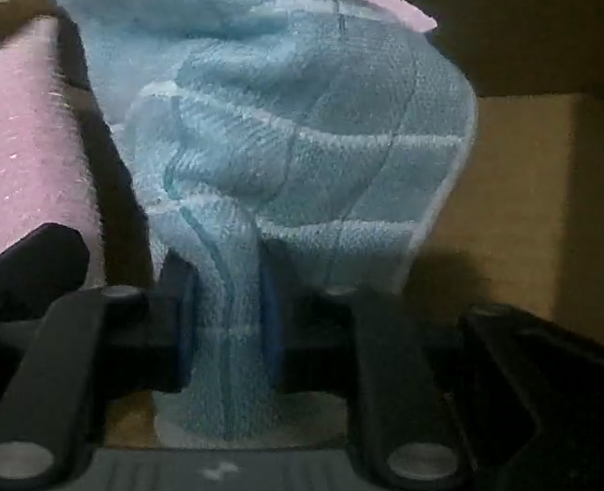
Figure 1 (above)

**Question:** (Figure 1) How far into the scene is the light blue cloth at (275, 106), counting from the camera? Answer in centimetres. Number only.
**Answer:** 13.0

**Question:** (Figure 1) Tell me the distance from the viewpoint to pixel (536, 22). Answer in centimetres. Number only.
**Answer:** 15.4

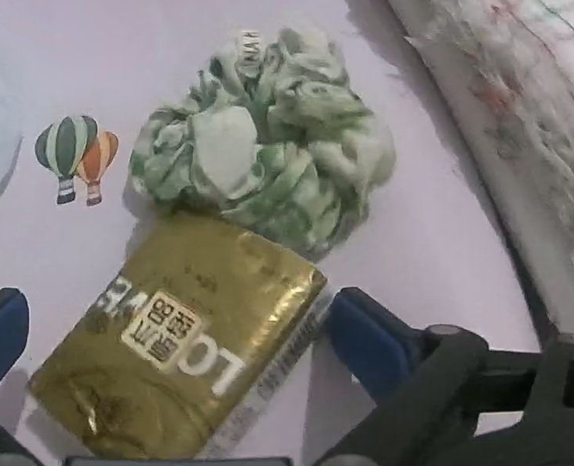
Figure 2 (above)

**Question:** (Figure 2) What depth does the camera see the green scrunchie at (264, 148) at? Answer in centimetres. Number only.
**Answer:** 16.4

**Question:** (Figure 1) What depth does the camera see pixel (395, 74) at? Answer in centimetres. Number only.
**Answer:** 13.8

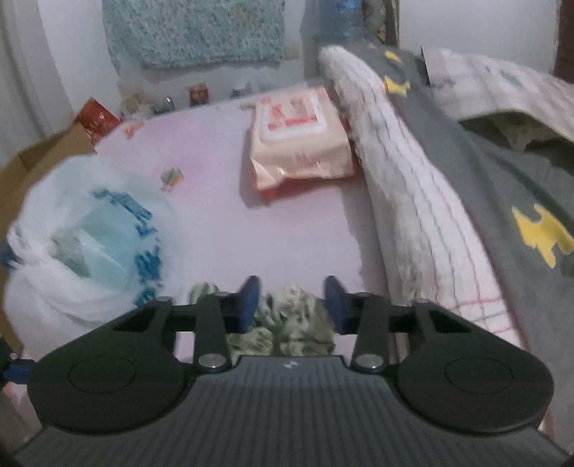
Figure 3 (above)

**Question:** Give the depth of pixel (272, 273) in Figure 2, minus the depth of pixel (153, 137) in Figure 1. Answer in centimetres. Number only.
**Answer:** 2.1

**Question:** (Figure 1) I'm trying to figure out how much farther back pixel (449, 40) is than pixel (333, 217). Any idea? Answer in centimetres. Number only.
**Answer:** 3.2

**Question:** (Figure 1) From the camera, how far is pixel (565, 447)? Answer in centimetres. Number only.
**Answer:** 6.5

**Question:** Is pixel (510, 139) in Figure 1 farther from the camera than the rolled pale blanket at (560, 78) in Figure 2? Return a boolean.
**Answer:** True

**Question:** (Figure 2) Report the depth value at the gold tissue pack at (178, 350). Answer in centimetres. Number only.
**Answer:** 14.5

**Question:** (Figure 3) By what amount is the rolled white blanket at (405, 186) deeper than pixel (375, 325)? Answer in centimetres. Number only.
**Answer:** 11.6

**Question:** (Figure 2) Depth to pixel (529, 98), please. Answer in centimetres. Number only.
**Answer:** 18.1

